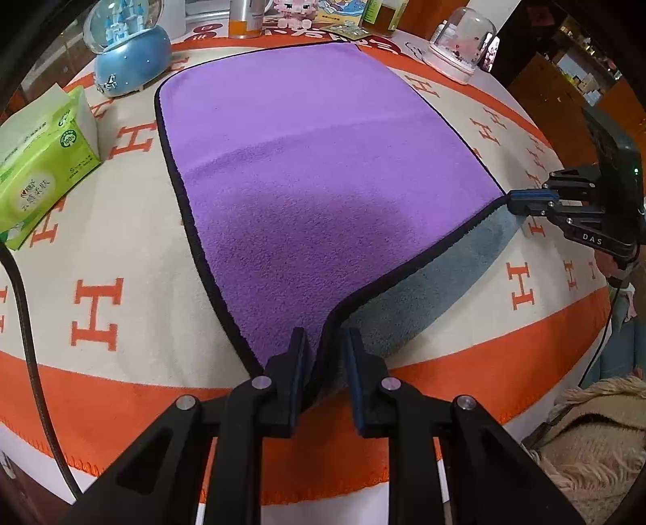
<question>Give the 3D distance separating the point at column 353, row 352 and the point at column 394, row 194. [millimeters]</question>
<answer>124mm.</answer>
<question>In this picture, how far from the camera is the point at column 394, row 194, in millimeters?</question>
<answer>170mm.</answer>
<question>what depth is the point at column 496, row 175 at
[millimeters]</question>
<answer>228mm.</answer>
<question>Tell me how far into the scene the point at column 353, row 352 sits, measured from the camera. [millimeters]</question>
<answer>94mm.</answer>
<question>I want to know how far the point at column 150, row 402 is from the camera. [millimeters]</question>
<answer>100mm.</answer>
